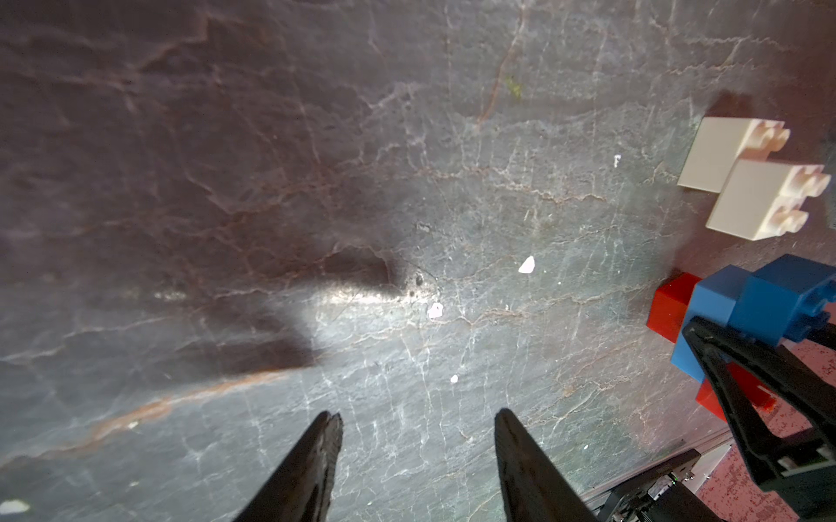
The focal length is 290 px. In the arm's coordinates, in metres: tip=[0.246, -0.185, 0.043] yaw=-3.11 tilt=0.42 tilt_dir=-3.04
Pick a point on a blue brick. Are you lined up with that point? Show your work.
Blue brick: pixel (718, 290)
Spot straight below the gripper: (383, 357)
Gap right in the picture ≈ 0.186 m
Gap up in the picture ≈ 0.000 m
Picture right, in the arm's axes = (cos(yaw), sin(yaw)) = (cos(-3.11), sin(-3.11)) = (-1.000, -0.032)
Picture up, in the arm's axes = (-sin(yaw), cos(yaw)) = (0.032, -1.000)
Move = gap right × picture right + gap up × picture up = 0.186 × (-1.000, -0.032) + 0.000 × (0.032, -1.000) = (-0.186, -0.006) m
Goal = tip + move = (0.246, -0.185) + (-0.186, -0.006) = (0.060, -0.191) m
Length of the move = √((-0.186)² + (-0.006)²) = 0.186 m
Lined up (within 0.02 m)? 0.186 ≥ 0.02, so no
